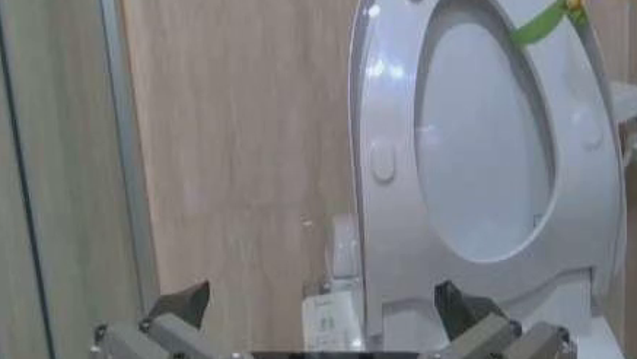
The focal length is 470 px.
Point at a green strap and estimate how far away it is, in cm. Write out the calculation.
Pixel: (548, 19)
Opposite edges: (511, 34), (582, 9)
Size in the image = √((582 - 511)² + (34 - 9)²) = 75 px
True size ≈ 10.2 cm
Distance from the camera = focal length × true size / size in the image = 470 × 10.2 / 75 = 63.9 cm
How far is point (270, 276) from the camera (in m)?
1.021
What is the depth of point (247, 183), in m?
1.002
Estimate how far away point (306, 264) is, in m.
1.025
